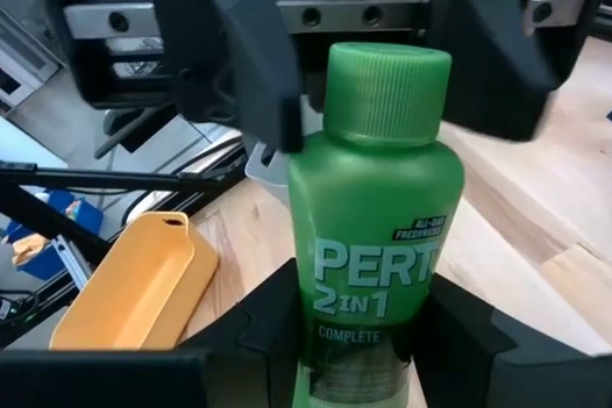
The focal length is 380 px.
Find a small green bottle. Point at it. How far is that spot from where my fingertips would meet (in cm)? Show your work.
Where the fingertips would meet: pixel (356, 275), depth: about 10.9 cm
Small green bottle: pixel (376, 233), depth: about 7.0 cm
Ahead = object depth - fingertip depth = 7.0 - 10.9 = -3.9 cm
Right of the fingertips: about 0.0 cm
Down from the fingertips: about -1.4 cm
Straight-line distance = sqrt(ahead^2 + right^2 + down^2) = sqrt((-3.9)^2 + 0.0^2 + (-1.4)^2) = 4.1 cm
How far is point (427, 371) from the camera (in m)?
0.084
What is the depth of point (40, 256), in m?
2.651
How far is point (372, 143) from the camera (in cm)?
6.7
